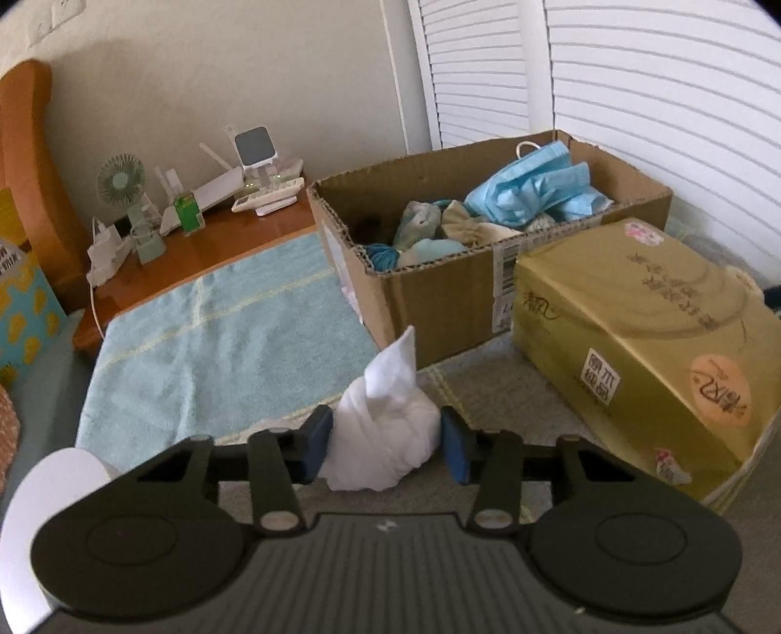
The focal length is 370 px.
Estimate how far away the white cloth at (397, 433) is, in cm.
14.5
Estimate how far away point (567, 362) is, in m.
0.143
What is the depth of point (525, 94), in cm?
44.7
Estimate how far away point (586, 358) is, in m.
0.130
